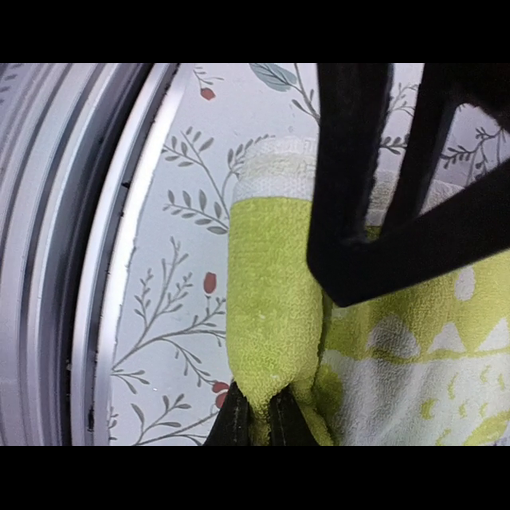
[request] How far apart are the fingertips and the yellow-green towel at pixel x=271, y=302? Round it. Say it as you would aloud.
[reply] Four centimetres.
